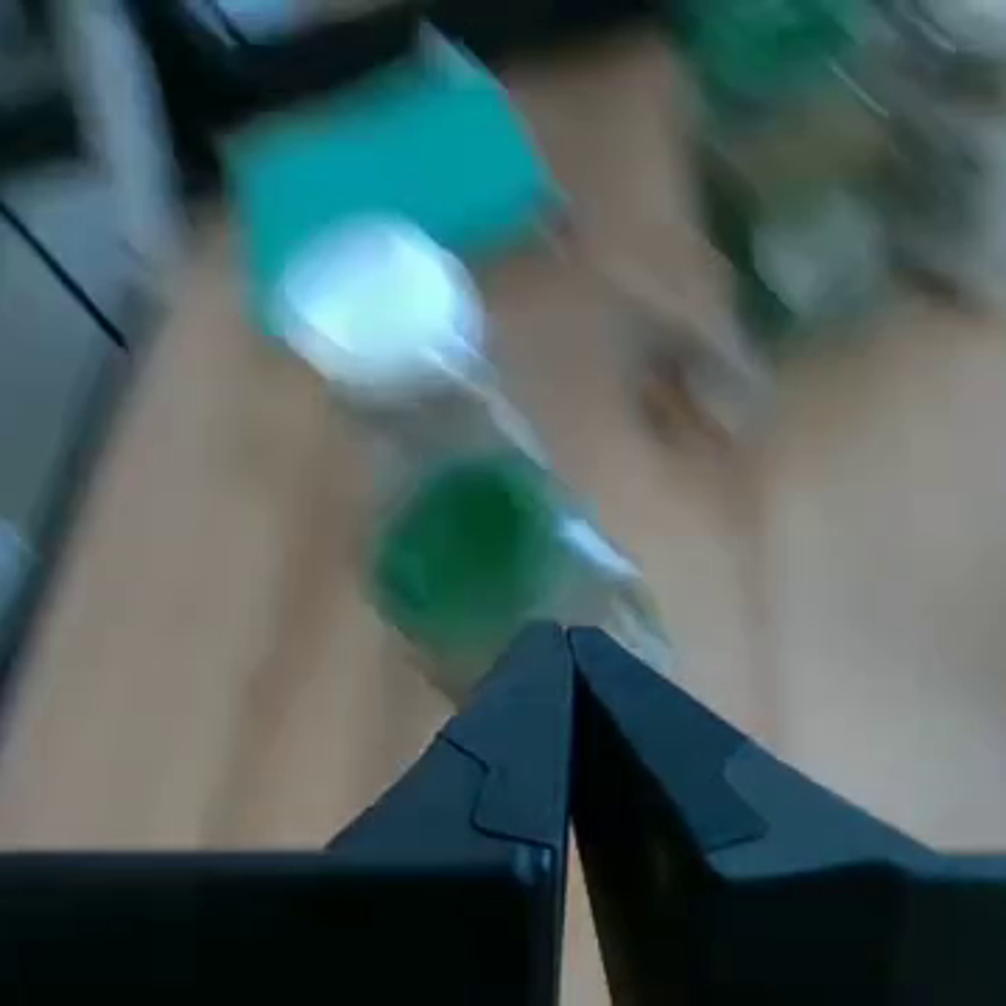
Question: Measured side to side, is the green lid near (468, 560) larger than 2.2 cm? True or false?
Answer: true

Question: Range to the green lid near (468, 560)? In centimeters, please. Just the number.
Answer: 17.2

